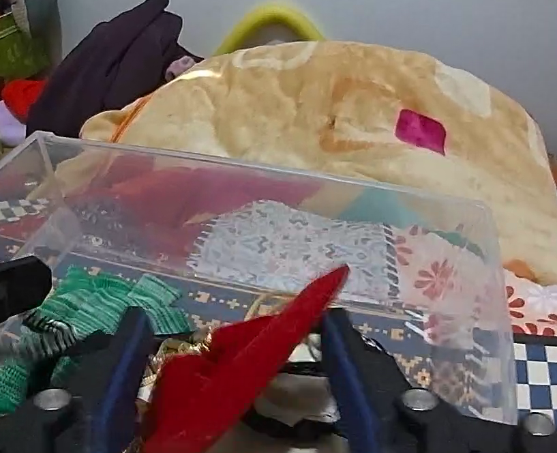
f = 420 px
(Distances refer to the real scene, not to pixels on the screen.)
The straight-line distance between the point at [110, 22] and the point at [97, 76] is 22.7 cm.
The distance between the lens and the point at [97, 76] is 71.6 cm.
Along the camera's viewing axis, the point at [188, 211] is 22.6 cm out.
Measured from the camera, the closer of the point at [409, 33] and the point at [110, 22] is the point at [110, 22].
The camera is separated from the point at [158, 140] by 60.9 cm.
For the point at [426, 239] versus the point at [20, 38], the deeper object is the point at [20, 38].
